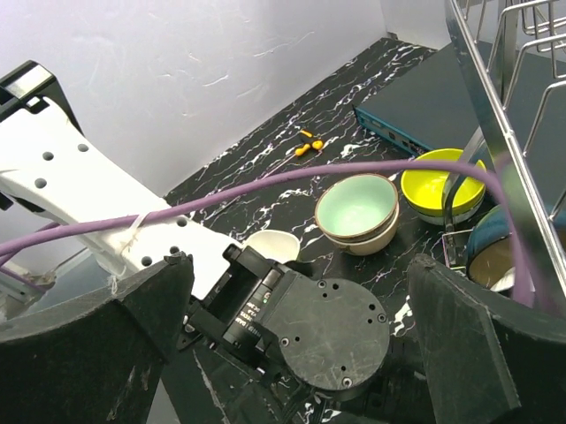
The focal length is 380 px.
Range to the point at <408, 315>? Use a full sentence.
The estimated depth of the point at <408, 315> from the camera is 48.3 cm.
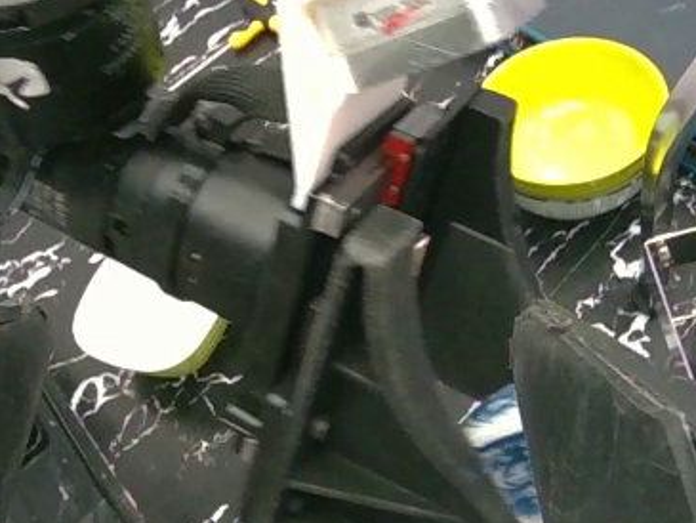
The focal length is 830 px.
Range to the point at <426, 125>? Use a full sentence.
The estimated depth of the point at <426, 125> from the camera is 22.3 cm.
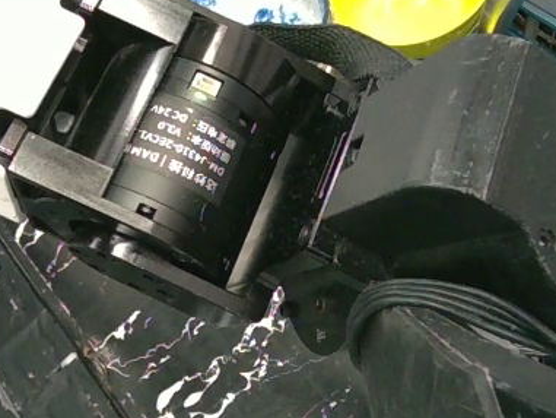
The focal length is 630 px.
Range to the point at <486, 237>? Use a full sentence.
The estimated depth of the point at <486, 237> from the camera is 12.2 cm.
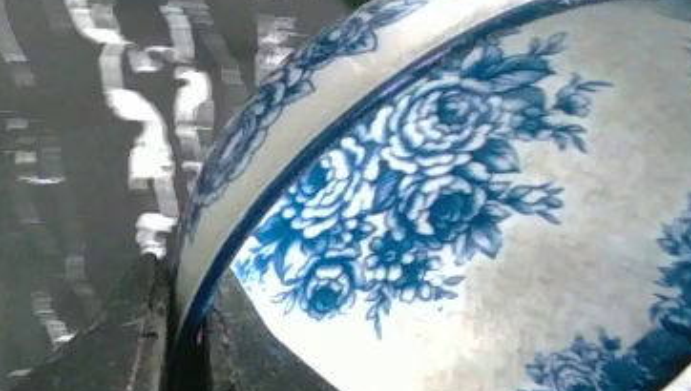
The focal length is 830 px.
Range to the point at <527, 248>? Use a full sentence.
The estimated depth of the point at <527, 248> from the camera is 18.0 cm.
